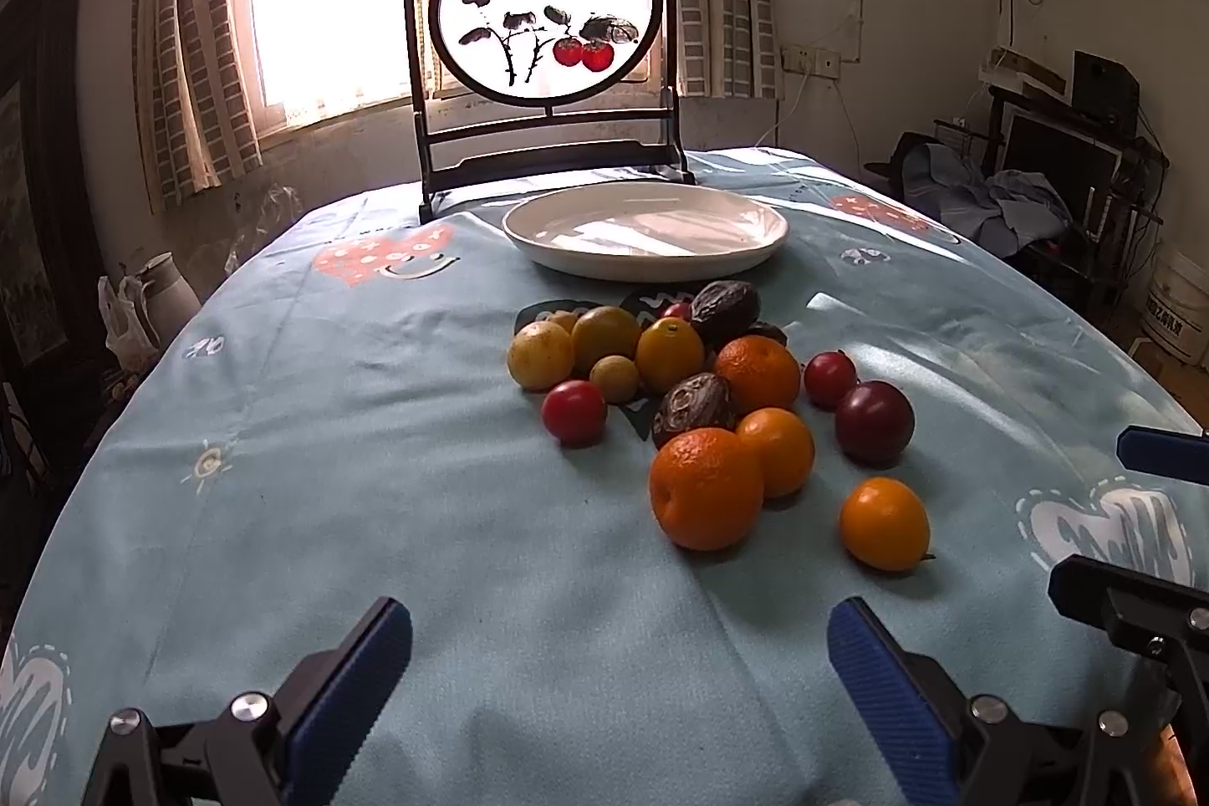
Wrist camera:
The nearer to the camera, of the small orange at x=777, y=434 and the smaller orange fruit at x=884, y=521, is the smaller orange fruit.
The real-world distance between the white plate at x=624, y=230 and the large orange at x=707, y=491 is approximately 37.0 cm.
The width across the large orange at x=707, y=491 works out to 4.2 cm.
